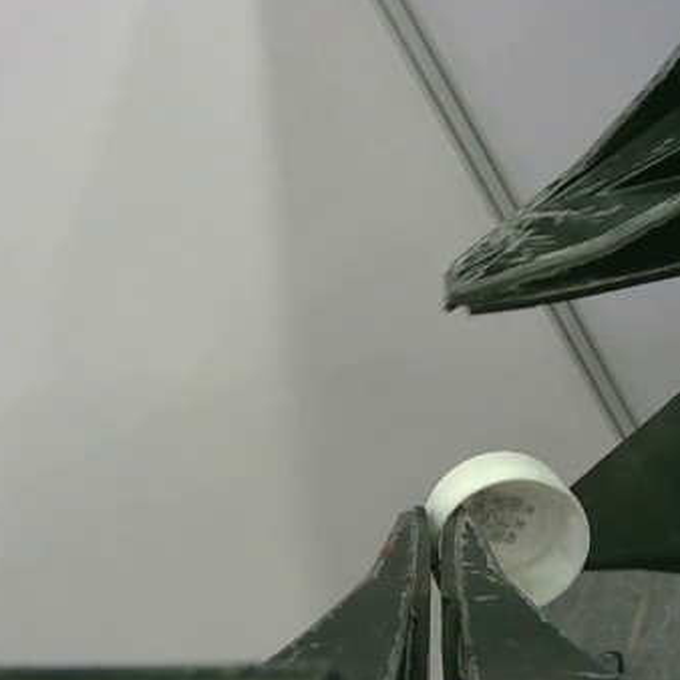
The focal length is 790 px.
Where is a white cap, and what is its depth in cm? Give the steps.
Pixel: (534, 528)
Opposite edges: (447, 473), (583, 562)
Apparent size = sqrt((583 - 447)^2 + (562 - 473)^2) = 163 px
True size: about 3.2 cm
Distance = focal length * true size / apparent size = 790 * 3.2 / 163 = 15.5 cm
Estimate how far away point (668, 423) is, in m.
0.227
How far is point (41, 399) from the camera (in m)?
0.642
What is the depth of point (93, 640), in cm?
66.0
